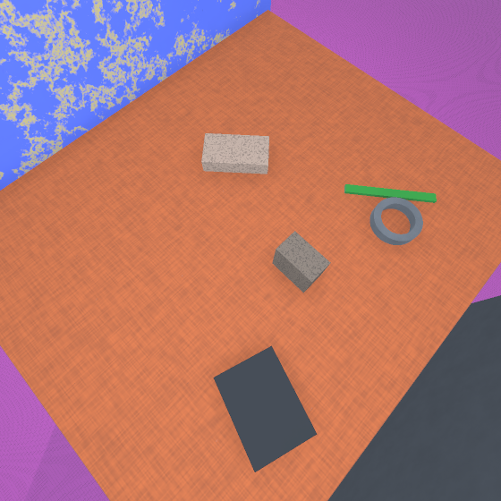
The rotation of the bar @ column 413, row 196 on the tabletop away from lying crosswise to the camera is 7 degrees.
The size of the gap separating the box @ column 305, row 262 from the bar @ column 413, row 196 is 0.197 m.
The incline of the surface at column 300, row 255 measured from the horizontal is 0 degrees.
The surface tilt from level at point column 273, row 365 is 0 degrees.
